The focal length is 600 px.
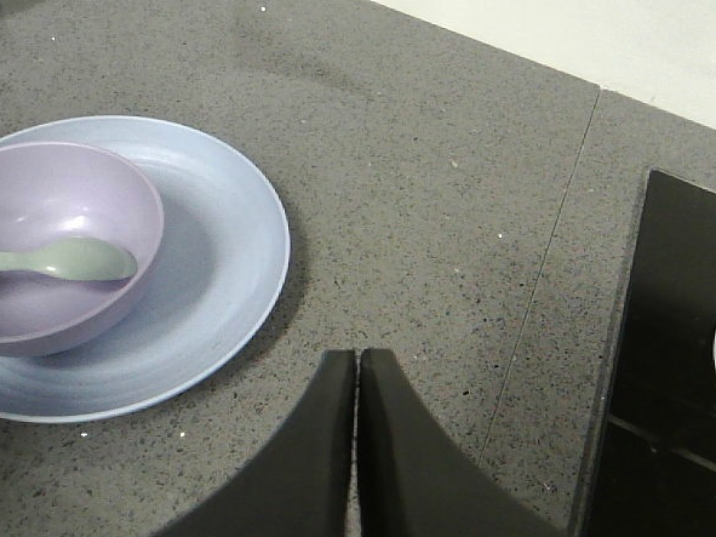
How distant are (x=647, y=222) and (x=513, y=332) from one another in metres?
0.169

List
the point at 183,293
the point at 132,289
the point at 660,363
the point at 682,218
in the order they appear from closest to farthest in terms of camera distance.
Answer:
the point at 132,289
the point at 183,293
the point at 660,363
the point at 682,218

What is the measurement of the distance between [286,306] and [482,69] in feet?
1.113

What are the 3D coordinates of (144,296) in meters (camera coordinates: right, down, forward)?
(-0.124, 0.016, 0.353)

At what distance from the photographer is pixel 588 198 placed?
478mm

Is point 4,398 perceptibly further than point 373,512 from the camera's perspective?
Yes

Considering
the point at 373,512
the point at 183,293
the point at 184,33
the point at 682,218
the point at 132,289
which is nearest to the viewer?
the point at 373,512

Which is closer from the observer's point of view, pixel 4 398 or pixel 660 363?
pixel 4 398

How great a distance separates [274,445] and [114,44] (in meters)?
0.521

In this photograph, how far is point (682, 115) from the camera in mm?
574

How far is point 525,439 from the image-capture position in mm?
339

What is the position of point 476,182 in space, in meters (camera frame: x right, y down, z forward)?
(0.094, -0.068, 0.469)

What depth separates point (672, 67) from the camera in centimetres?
54.9

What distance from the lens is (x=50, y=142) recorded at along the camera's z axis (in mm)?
368

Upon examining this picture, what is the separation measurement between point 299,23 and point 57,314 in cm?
37.4

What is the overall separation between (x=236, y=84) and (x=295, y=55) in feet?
0.237

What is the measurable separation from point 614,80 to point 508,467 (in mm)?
420

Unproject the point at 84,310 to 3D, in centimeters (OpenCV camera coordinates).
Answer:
(-15.3, 2.4, 34.0)

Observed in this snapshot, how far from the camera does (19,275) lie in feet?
1.157

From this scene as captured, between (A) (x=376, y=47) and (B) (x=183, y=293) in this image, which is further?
(A) (x=376, y=47)

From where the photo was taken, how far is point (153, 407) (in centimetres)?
31.7

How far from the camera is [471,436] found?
0.335 m

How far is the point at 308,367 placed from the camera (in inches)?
13.50
